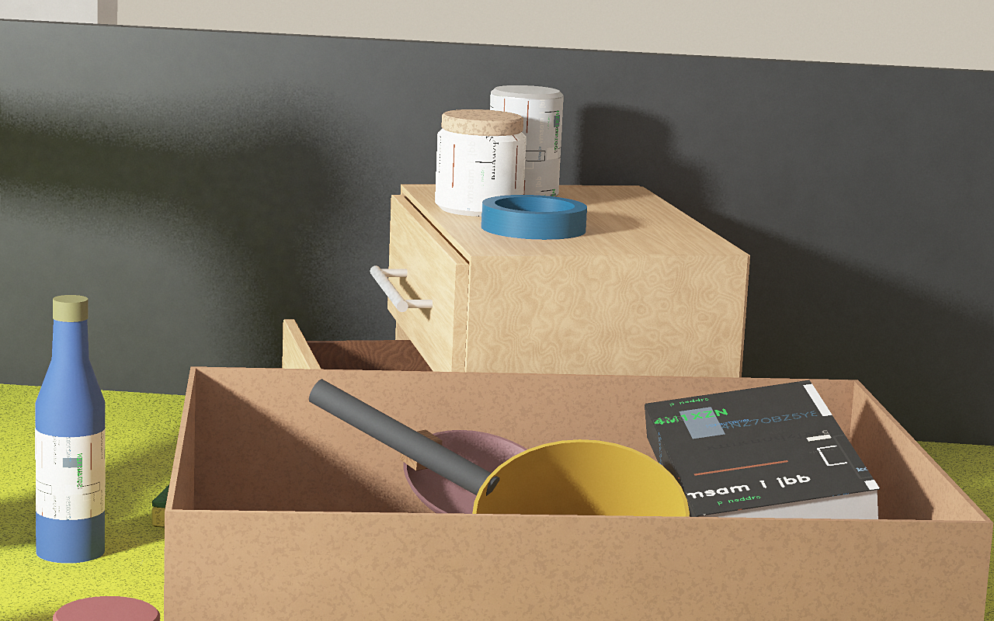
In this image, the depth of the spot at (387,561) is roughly 1.58 m.
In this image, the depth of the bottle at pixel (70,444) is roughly 1.91 m.
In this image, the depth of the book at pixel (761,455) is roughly 1.79 m.
